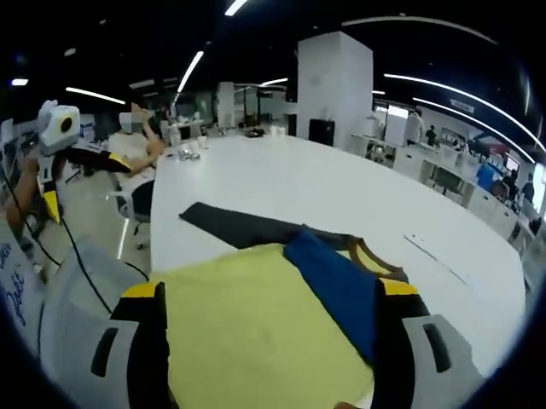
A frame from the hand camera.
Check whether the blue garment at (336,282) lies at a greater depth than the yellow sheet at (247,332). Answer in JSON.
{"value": true}

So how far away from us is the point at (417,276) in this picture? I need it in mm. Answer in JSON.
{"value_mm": 268}

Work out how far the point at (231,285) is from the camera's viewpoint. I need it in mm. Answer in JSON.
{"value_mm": 284}

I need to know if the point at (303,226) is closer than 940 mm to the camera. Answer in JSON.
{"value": true}

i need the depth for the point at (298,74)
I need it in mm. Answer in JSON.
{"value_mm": 2729}

